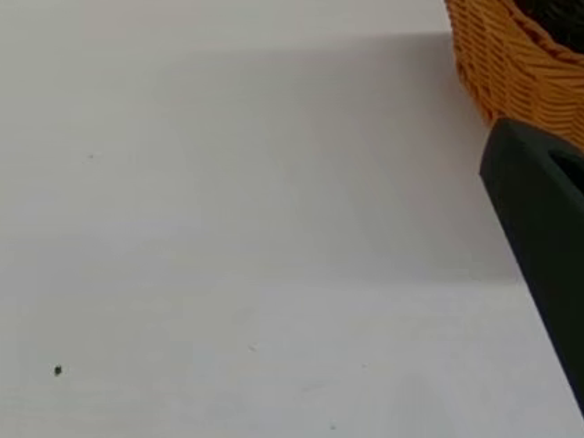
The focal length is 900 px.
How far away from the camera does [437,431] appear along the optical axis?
0.362 metres

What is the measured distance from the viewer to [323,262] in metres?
0.422

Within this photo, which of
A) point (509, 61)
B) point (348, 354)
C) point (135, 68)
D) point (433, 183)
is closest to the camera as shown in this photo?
point (348, 354)

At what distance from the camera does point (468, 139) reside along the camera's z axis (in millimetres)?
508

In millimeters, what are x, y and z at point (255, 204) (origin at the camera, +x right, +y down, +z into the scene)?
(-19, -7, 446)

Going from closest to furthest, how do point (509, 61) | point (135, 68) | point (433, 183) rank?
1. point (509, 61)
2. point (433, 183)
3. point (135, 68)

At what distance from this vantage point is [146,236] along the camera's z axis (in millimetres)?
419

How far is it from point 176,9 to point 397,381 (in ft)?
1.011

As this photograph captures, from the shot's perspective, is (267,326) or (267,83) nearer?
(267,326)

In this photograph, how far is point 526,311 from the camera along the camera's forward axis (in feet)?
1.367

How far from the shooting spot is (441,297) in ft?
1.364

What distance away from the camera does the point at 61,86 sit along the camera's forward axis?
1.641ft

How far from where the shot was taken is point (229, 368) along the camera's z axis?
1.211ft

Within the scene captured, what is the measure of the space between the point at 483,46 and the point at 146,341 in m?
0.225

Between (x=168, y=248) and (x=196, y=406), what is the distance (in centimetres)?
8.8

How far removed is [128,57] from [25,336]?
0.223m

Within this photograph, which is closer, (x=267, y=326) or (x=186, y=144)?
(x=267, y=326)

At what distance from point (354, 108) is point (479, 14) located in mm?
91

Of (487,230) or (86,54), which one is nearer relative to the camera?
(487,230)

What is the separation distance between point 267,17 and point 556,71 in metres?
0.226

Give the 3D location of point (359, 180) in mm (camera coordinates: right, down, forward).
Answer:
(32, -20, 470)

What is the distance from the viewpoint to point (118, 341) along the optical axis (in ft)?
1.214

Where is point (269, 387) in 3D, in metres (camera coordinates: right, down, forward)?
(-0.010, 0.067, 0.365)
